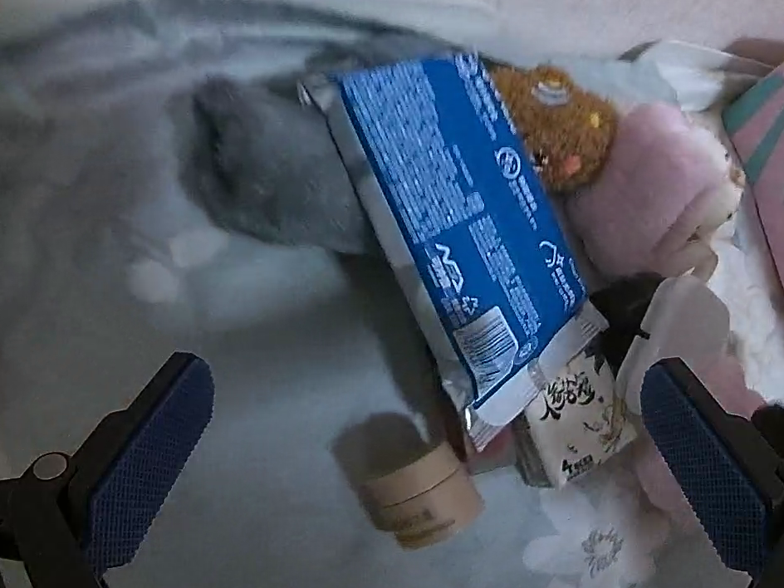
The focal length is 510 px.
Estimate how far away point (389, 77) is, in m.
0.19
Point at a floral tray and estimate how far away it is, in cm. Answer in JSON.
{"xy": [14, 221], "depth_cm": 15.5}
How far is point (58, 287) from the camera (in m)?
0.15
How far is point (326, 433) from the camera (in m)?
0.17
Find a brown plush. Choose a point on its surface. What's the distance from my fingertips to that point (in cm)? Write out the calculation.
Where the fingertips would meet: at (427, 365), depth ≈ 13.1 cm
Brown plush: at (562, 129), depth ≈ 22.9 cm
Forward = object depth - fingertip depth = 22.9 - 13.1 = 9.8 cm
Right of the fingertips ≈ 6.2 cm
Down from the fingertips ≈ -8.2 cm
Straight-line distance = √(forward² + right² + down²) = √(9.8² + 6.2² + (-8.2)²) = 14.2 cm
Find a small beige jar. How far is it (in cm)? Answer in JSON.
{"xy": [417, 496], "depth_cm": 15.6}
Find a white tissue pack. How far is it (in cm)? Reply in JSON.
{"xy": [574, 421], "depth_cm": 19.2}
